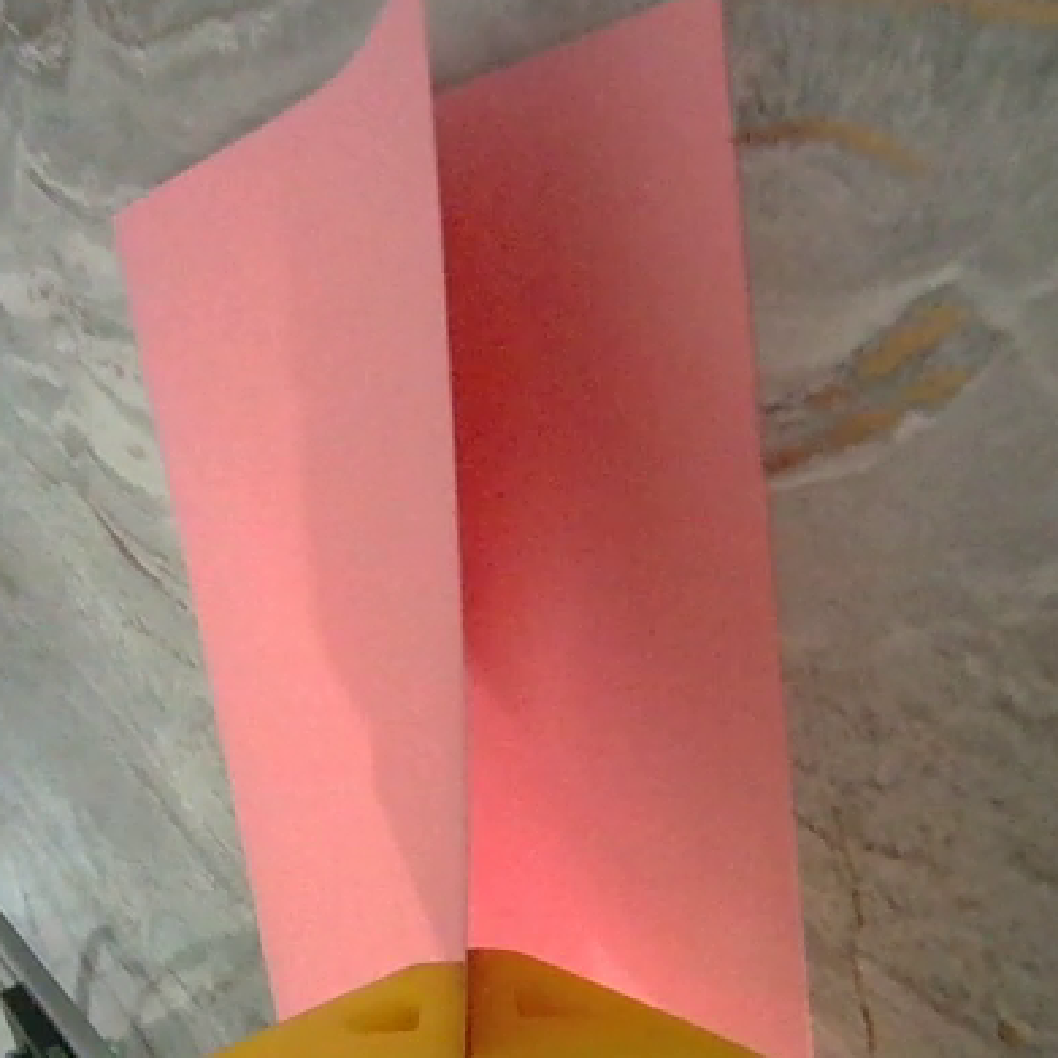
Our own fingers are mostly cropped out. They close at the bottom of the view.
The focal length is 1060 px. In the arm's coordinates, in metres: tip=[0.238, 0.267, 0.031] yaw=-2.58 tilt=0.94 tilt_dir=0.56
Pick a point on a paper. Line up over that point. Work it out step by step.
Paper: at (588, 501)
Going straight down, the gripper lands at: (597, 933)
Error right in the image ≈ -0.003 m
Error up in the image ≈ 0.043 m
Image right, in the arm's axes = (cos(yaw), sin(yaw)) = (cos(-2.58), sin(-2.58)) = (-0.846, -0.533)
Image up, in the arm's axes = (-sin(yaw), cos(yaw)) = (0.533, -0.846)
Move = error right × image right + error up × image up = -0.003 × (-0.846, -0.533) + 0.043 × (0.533, -0.846) = (0.025, -0.035) m
New position = tip + move = (0.238, 0.267) + (0.025, -0.035) = (0.263, 0.232) m
Distance to move = √(0.025² + (-0.035)²) = 0.043 m
Lined up before the move (within 0.02 m)? 0.043 ≥ 0.02, so no
